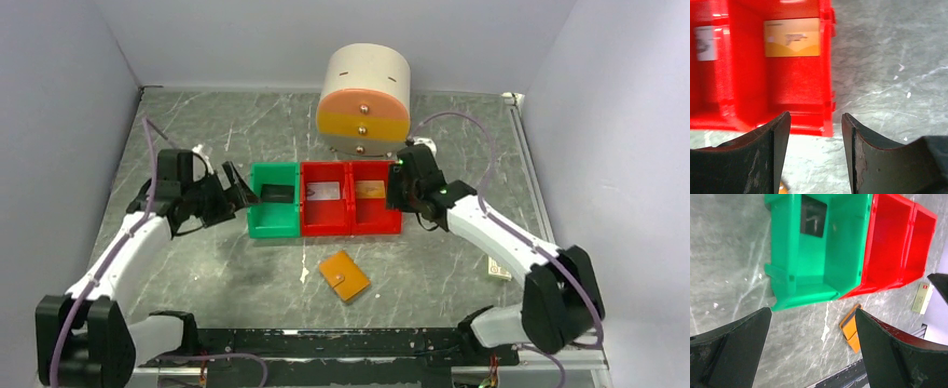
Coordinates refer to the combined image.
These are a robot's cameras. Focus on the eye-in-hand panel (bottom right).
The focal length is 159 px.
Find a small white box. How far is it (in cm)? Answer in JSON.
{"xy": [922, 298], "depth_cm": 57.3}
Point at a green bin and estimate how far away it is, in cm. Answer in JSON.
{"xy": [811, 287], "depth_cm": 26.3}
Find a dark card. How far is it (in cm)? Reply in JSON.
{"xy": [813, 219], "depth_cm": 24.7}
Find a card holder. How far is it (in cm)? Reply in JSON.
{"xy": [851, 327], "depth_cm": 35.7}
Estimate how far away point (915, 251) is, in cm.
38.0
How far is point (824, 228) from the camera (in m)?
0.267
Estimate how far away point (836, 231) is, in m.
0.255
